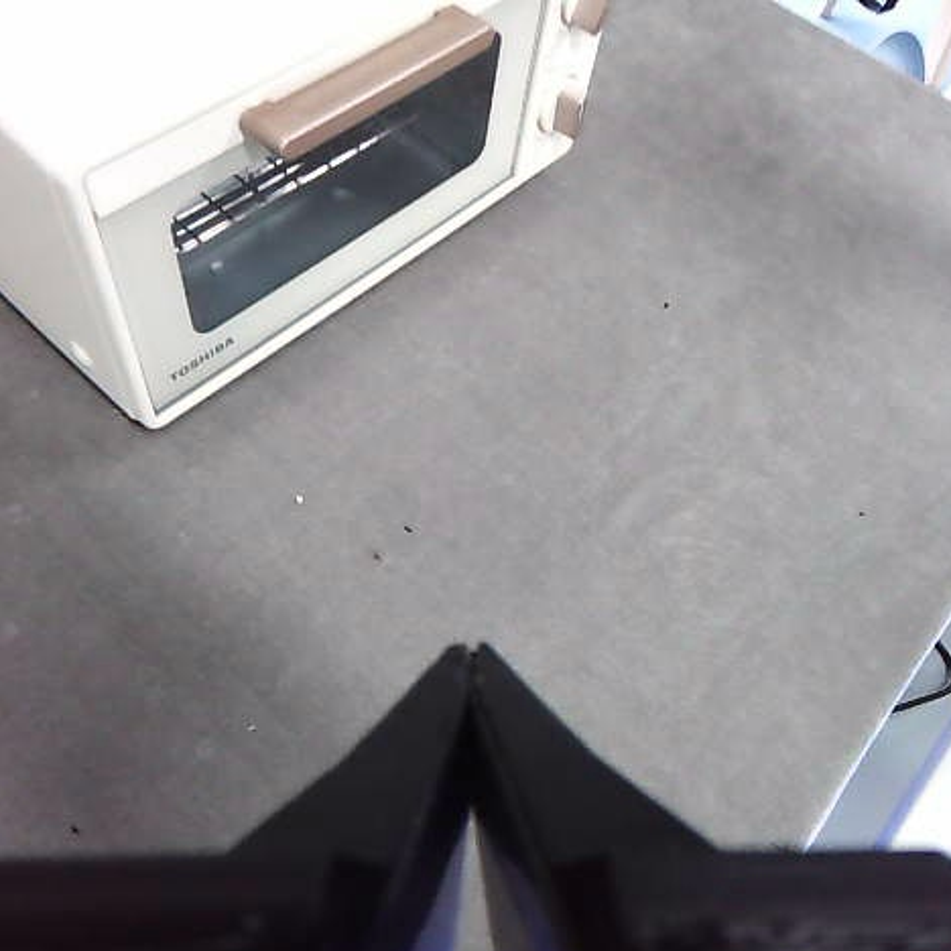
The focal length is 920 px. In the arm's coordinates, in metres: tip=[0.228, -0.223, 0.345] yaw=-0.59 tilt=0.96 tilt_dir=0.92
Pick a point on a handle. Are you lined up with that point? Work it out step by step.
Handle: at (293, 122)
Where the gripper would land, going straight down: below the picture
Error right in the picture ≈ -0.063 m
Error up in the picture ≈ 0.306 m
Picture right, in the arm's axes = (cos(yaw), sin(yaw)) = (cos(-0.59), sin(-0.59)) = (0.831, -0.556)
Picture up, in the arm's axes = (-sin(yaw), cos(yaw)) = (0.556, 0.831)
Move = error right × picture right + error up × picture up = -0.063 × (0.831, -0.556) + 0.306 × (0.556, 0.831) = (0.118, 0.289) m
Target = tip + move = (0.228, -0.223) + (0.118, 0.289) = (0.346, 0.066) m
Length of the move = √(0.118² + 0.289²) = 0.312 m
Lined up (within 0.02 m)? 0.312 ≥ 0.02, so no
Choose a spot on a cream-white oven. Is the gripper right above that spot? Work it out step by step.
Cream-white oven: at (179, 177)
Where the gripper would land, going straight down: below the picture
Error right in the picture ≈ -0.109 m
Error up in the picture ≈ 0.283 m
Picture right, in the arm's axes = (cos(yaw), sin(yaw)) = (cos(-0.59), sin(-0.59)) = (0.831, -0.556)
Picture up, in the arm's axes = (-sin(yaw), cos(yaw)) = (0.556, 0.831)
Move = error right × picture right + error up × picture up = -0.109 × (0.831, -0.556) + 0.283 × (0.556, 0.831) = (0.067, 0.296) m
Target = tip + move = (0.228, -0.223) + (0.067, 0.296) = (0.295, 0.073) m
Length of the move = √(0.067² + 0.296²) = 0.303 m
Lined up (within 0.02 m)? 0.303 ≥ 0.02, so no
